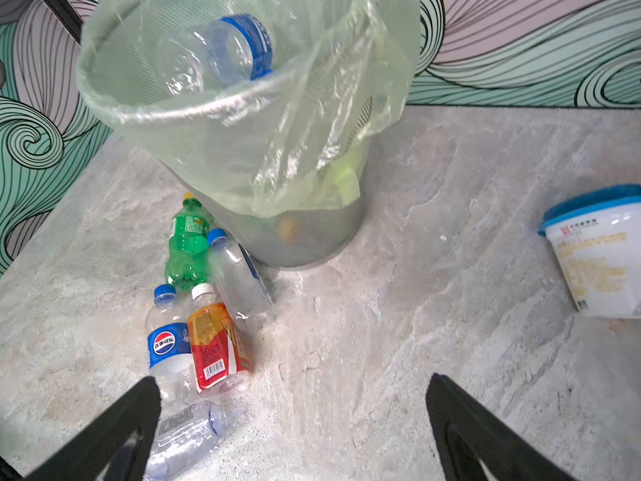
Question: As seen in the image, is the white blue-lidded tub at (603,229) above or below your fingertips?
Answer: Above.

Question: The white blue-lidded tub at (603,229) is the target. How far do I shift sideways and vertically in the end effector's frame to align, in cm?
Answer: 31.1 cm right, 2.7 cm down.

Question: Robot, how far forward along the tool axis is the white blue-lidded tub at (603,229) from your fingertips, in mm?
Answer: 177 mm.

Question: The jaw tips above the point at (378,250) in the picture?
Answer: No.

